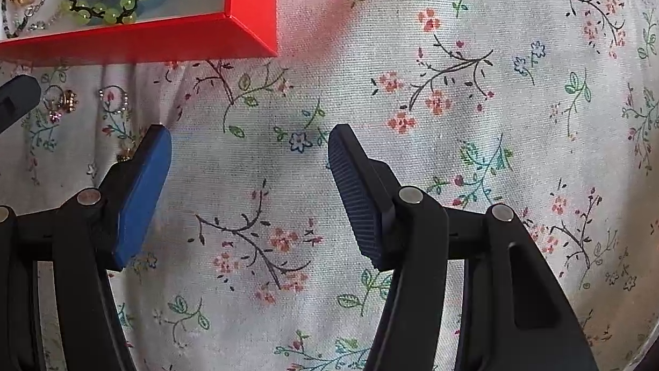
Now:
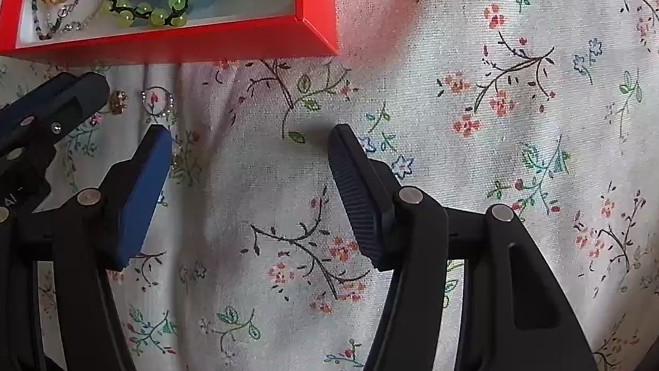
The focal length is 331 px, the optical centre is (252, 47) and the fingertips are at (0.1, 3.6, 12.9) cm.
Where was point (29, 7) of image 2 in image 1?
out of view
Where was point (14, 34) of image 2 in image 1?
out of view
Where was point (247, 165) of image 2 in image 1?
[191, 158]
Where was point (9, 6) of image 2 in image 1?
out of view
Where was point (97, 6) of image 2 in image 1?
[60, 7]
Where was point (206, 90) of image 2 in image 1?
[157, 88]
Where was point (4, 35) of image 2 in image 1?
out of view
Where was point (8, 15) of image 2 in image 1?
out of view
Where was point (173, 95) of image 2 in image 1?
[128, 94]
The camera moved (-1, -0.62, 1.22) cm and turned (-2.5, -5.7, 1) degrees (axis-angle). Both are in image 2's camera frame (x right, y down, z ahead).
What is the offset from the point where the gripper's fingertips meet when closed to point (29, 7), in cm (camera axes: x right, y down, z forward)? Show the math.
Match in image 1: out of view, so can't triangulate
Estimated depth ≈ 16.3 cm
Right of the camera ≈ -13.2 cm
Down from the camera ≈ -2.4 cm
From the fingertips = (right, down, depth) - fingertips = (-13.2, -2.4, 16.3) - (0.1, 3.6, 12.9) = (-13.3, -6.0, 3.4) cm
Would the fingertips close on that exact spot? no
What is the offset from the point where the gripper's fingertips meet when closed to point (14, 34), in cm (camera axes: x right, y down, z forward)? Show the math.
Match in image 1: out of view, so can't triangulate
Estimated depth ≈ 15.8 cm
Right of the camera ≈ -14.0 cm
Down from the camera ≈ -0.8 cm
From the fingertips = (right, down, depth) - fingertips = (-14.0, -0.8, 15.8) - (0.1, 3.6, 12.9) = (-14.1, -4.4, 2.9) cm
Would the fingertips close on that exact spot? no
